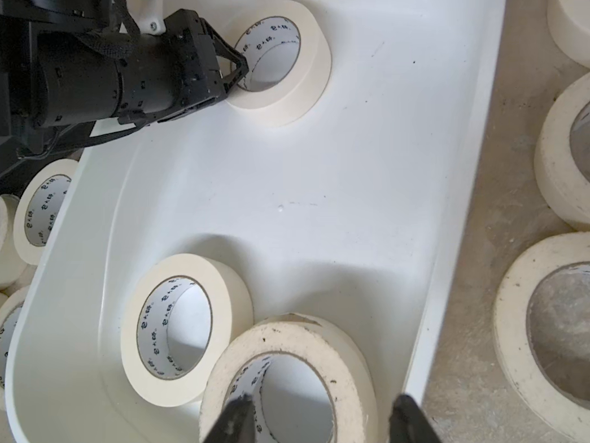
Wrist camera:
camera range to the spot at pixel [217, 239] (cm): 38.6
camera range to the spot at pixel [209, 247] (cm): 38.8
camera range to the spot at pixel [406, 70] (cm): 34.4
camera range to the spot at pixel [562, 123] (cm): 25.1
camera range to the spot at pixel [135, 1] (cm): 31.5
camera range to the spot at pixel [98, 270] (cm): 38.3
